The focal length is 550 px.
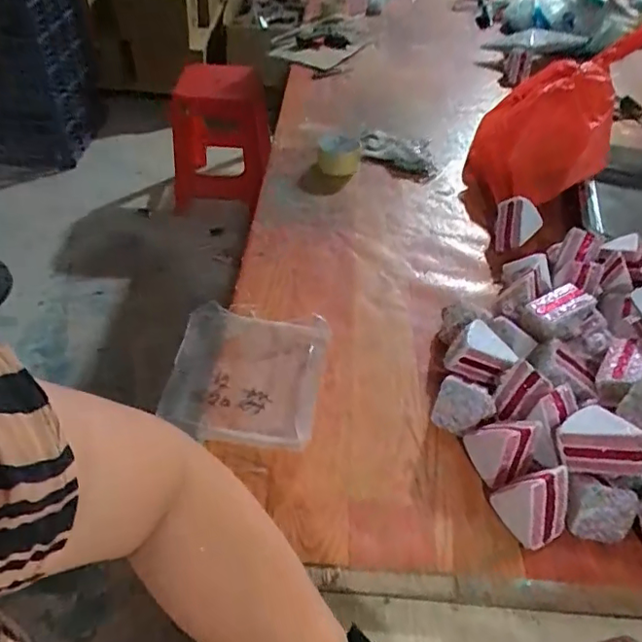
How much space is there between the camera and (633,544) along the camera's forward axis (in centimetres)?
57.1

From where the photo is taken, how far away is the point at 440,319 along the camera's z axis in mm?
786

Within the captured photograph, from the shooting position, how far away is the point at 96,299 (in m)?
2.00

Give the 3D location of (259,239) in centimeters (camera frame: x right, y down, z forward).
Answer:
(-10.1, -13.3, 90.0)

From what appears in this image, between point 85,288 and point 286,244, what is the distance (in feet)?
4.35

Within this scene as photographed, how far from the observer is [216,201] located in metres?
2.22

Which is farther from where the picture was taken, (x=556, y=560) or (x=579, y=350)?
(x=579, y=350)

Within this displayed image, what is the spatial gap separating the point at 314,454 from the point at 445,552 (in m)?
0.17

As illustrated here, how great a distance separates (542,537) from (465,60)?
43.00 inches

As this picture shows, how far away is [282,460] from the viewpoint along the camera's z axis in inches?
24.23

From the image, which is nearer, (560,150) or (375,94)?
(560,150)

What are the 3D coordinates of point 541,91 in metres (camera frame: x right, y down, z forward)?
(0.381, -0.397, 0.954)

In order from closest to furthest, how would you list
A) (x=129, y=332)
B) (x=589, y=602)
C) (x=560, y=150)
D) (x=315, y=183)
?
(x=589, y=602) < (x=560, y=150) < (x=315, y=183) < (x=129, y=332)

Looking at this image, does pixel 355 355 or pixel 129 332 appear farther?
pixel 129 332

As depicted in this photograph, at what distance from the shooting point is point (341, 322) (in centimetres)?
78.3

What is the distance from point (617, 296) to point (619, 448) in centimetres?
28.7

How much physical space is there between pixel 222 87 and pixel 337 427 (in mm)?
1660

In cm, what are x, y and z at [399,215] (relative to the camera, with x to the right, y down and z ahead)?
(14.1, -19.1, 99.5)

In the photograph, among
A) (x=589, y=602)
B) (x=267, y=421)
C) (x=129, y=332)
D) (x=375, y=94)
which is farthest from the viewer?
(x=129, y=332)

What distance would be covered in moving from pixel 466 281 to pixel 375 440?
0.33 m

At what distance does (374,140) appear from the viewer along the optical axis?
1.08m

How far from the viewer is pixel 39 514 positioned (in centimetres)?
19.0

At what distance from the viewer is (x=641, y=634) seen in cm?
53.5
